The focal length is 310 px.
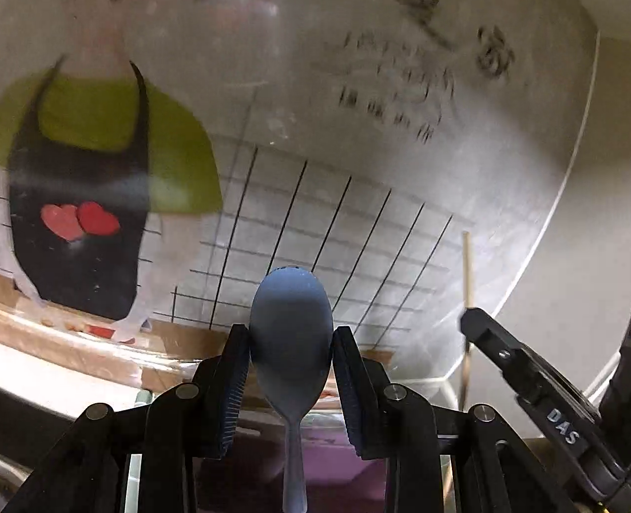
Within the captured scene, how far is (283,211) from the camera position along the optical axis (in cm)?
25.3

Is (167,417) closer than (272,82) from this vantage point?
Yes

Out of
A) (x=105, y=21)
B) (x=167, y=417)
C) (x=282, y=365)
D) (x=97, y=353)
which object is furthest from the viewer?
(x=97, y=353)

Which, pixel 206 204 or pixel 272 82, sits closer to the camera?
pixel 272 82

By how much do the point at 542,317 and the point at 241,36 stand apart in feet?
1.494

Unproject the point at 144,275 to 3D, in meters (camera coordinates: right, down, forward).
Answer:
(-0.159, 0.018, 0.253)

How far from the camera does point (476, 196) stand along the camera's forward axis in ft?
0.945

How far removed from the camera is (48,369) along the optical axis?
255 mm

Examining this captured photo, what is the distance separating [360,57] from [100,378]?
443 millimetres

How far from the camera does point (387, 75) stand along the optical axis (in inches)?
8.29

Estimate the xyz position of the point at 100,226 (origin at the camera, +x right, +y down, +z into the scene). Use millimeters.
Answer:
(-189, -26, 220)

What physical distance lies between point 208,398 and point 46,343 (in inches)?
13.89

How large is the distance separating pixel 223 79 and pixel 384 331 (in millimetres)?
316

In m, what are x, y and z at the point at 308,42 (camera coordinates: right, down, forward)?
(-0.002, -0.158, 0.186)

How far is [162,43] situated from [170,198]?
5.00 inches

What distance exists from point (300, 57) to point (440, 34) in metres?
0.129

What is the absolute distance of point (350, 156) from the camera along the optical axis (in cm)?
24.1

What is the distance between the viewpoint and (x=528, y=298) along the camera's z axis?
0.352 m

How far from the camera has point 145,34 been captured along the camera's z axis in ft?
0.503

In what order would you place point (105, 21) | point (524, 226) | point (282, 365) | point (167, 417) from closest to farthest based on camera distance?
1. point (167, 417)
2. point (282, 365)
3. point (105, 21)
4. point (524, 226)

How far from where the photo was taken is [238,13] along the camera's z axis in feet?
0.537

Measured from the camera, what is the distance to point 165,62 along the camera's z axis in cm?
17.0

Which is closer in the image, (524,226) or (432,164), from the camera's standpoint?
(432,164)
